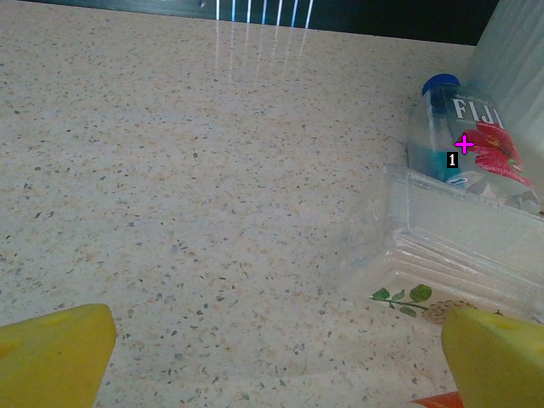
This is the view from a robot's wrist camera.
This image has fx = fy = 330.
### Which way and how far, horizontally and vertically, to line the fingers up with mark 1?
0.110 metres right, 0.016 metres up

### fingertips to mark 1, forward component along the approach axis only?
0.124 metres

